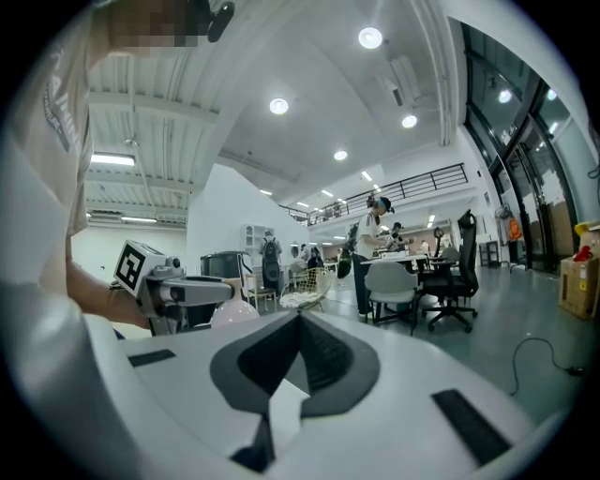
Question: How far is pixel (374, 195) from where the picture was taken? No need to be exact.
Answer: 573 centimeters.

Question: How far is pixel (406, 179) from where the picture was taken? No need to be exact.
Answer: 450 centimeters.

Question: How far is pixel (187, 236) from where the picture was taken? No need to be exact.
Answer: 213 centimeters.

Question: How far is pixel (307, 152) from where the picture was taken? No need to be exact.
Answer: 561 centimeters.

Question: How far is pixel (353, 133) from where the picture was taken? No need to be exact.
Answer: 456 centimeters.

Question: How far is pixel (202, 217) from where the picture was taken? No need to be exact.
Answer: 233 centimeters.

